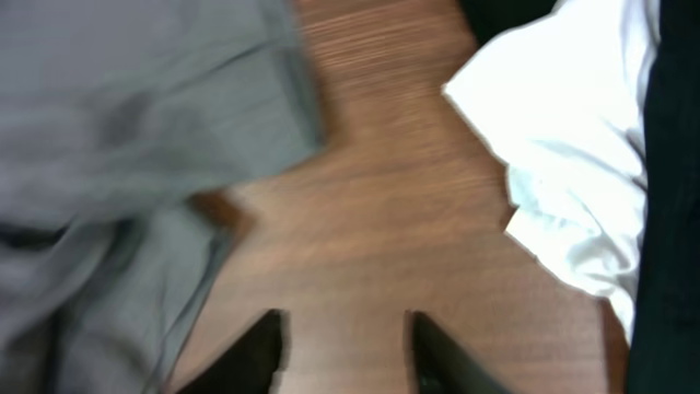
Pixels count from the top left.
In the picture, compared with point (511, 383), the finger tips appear higher.
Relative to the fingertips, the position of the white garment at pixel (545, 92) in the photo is higher.
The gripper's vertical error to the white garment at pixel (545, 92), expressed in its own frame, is 4 cm up.
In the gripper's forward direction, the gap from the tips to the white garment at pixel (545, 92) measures 13 cm.
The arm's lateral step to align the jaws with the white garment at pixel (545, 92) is 11 cm to the right.
